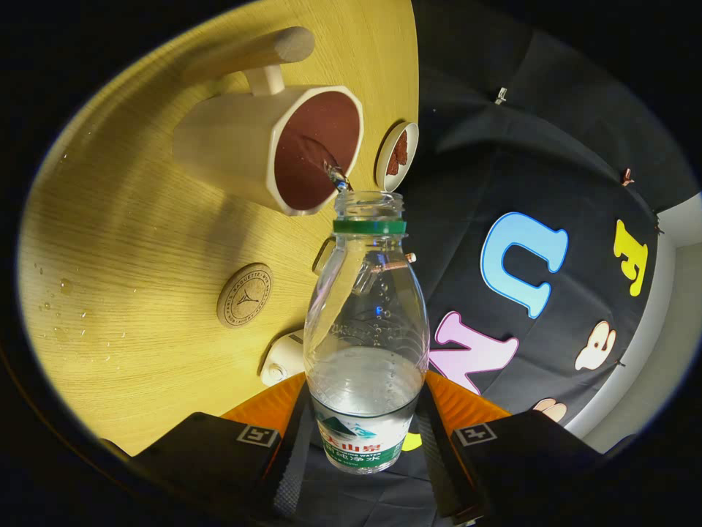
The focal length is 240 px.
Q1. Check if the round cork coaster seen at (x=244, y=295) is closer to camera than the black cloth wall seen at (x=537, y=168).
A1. Yep

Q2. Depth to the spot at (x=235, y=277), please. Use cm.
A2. 24.1

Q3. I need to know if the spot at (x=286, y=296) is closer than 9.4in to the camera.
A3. Nope

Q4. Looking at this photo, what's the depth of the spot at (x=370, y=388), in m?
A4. 0.089

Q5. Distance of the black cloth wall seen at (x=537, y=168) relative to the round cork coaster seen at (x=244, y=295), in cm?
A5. 96.0

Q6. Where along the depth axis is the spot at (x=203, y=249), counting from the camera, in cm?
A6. 19.2

